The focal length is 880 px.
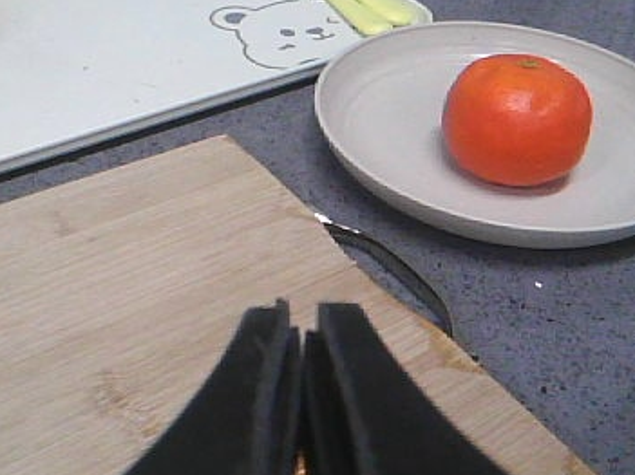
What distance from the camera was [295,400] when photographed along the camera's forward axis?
0.113 meters

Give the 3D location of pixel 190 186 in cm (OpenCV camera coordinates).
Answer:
(-5.8, -2.3, 40.7)

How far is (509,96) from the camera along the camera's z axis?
41.0 centimetres

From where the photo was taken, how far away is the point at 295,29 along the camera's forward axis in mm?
560

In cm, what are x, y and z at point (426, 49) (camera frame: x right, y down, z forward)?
(6.5, -11.2, 52.2)

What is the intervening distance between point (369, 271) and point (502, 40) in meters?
0.208

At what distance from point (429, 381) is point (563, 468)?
5.2 cm

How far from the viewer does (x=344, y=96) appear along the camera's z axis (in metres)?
0.477

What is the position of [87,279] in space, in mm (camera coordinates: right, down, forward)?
(-92, 17, 358)

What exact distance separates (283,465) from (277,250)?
0.921 feet

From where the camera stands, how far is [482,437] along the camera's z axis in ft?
1.013

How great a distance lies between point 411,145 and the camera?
46.8 cm

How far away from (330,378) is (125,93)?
0.409 m

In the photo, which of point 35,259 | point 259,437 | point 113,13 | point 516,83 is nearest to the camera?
point 259,437

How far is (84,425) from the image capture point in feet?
1.003

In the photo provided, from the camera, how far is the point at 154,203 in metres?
0.396

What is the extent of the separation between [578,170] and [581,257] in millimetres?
67

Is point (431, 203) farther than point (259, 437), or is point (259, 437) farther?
point (431, 203)

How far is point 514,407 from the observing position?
12.58 inches

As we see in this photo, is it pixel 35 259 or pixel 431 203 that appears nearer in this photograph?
pixel 35 259

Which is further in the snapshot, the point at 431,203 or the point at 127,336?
the point at 431,203

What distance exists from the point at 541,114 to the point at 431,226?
7.3cm

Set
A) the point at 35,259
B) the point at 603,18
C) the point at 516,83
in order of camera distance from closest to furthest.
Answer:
the point at 35,259 < the point at 516,83 < the point at 603,18
